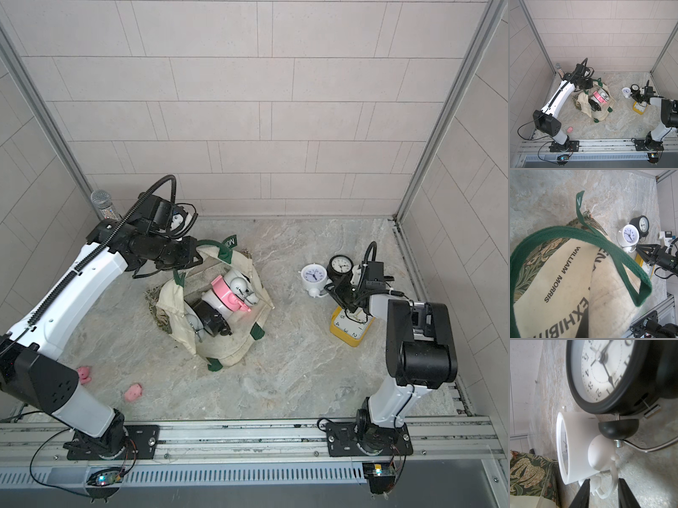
Tell the distance of the fingers tips to the white alarm clock at (579,448). Use inches.
Around 1.6 inches to the white alarm clock at (579,448).
